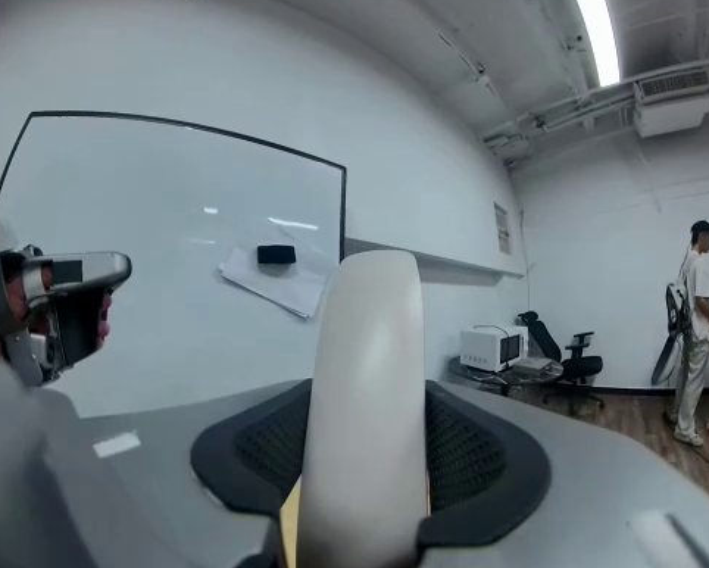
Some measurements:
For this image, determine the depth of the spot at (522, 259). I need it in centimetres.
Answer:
235.0 cm
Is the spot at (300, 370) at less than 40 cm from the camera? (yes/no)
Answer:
no
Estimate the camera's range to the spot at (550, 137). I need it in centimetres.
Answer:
181.9 cm
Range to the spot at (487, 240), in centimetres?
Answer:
181.2 cm
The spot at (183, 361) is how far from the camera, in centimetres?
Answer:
49.4 cm
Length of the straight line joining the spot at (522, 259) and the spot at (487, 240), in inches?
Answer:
41.4 in
